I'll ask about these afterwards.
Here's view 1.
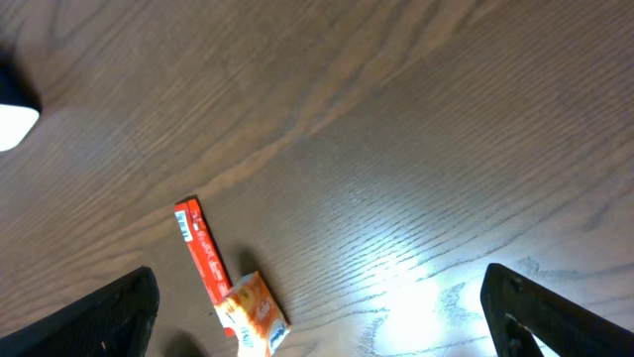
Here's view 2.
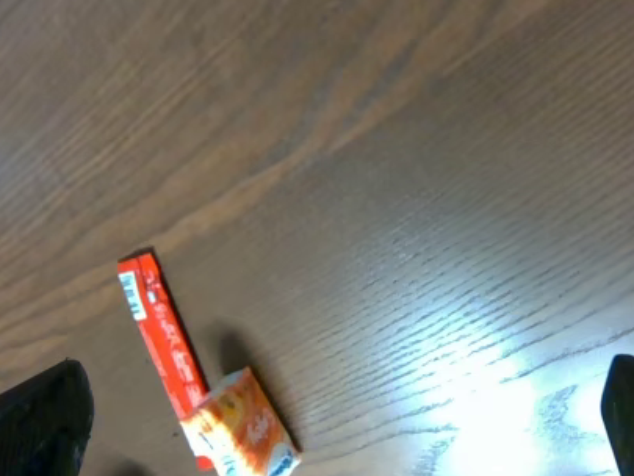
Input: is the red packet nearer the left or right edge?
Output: Left.
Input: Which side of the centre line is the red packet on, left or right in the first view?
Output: Left.
